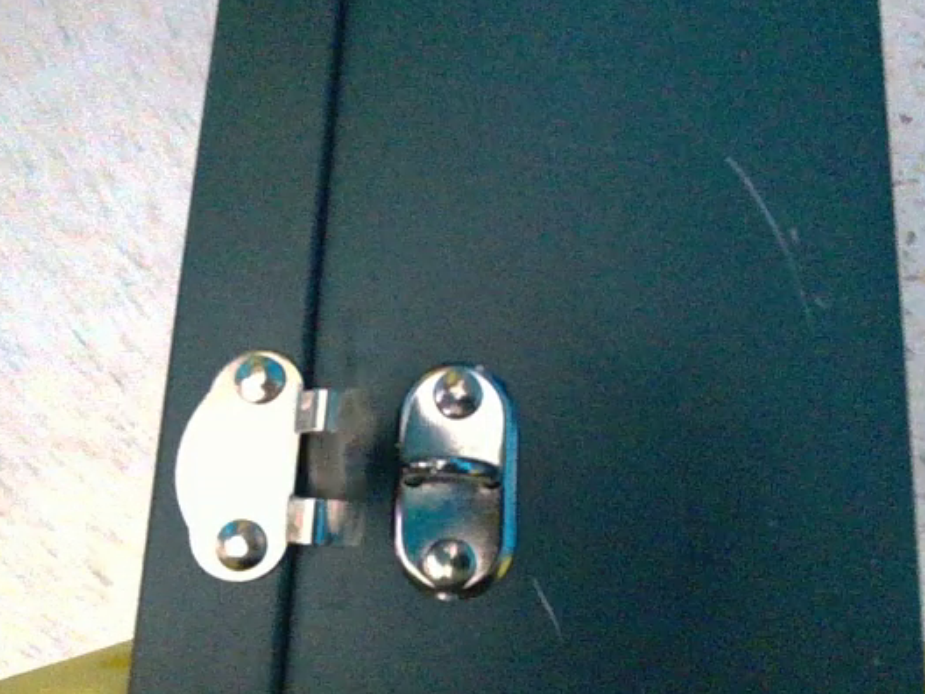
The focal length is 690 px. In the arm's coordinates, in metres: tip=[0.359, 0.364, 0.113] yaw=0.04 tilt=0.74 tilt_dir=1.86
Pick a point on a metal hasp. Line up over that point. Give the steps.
Metal hasp: at (456, 489)
Going straight down, the gripper lands at: (491, 654)
Gap right in the image ~ 0.006 m, ignoring height (the point only appears left of the landing spot because of the viewpoint)
Gap up in the image ~ 0.018 m
Image right, in the arm's axes = (cos(yaw), sin(yaw)) = (cos(0.04), sin(0.04)) = (0.999, 0.040)
Image up, in the arm's axes = (-sin(yaw), cos(yaw)) = (-0.040, 0.999)
Move = gap right * image right + gap up * image up = 0.006 * (0.999, 0.040) + 0.018 * (-0.040, 0.999) = (0.005, 0.018) m
New position = tip + move = (0.359, 0.364) + (0.005, 0.018) = (0.364, 0.382) m
Length of the move = sqrt(0.005**2 + 0.018**2) = 0.019 m
Lined up to begin with (within 0.02 m)? 0.019 < 0.02, so yes
